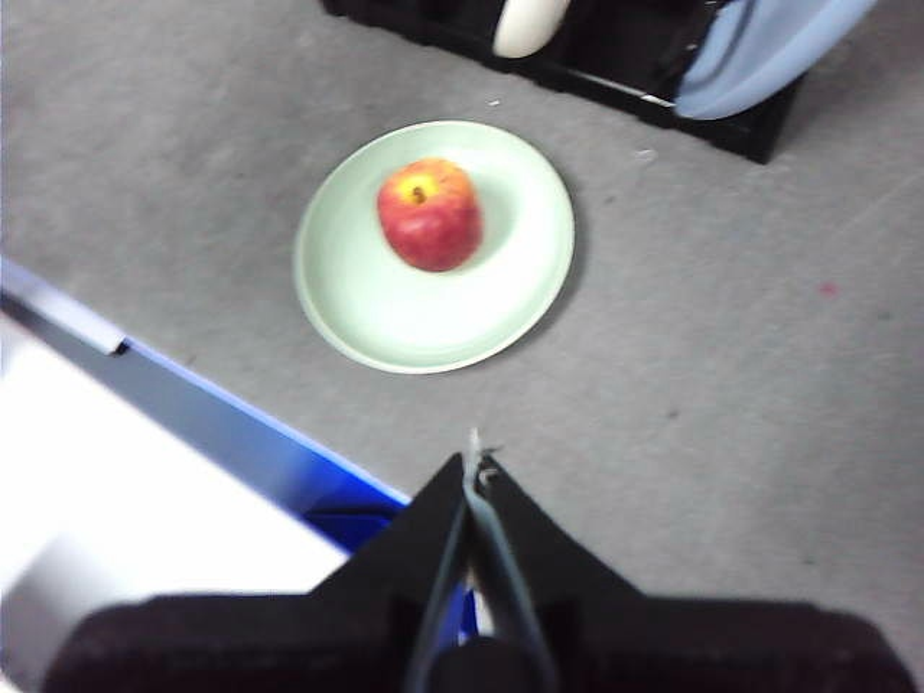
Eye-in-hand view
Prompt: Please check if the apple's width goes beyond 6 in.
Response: No

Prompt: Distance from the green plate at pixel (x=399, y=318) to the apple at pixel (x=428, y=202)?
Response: 3.5 in

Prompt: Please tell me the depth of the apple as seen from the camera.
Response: 16.6 in

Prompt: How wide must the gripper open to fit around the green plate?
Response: 8.0 in

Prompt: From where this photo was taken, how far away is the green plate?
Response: 18.4 in

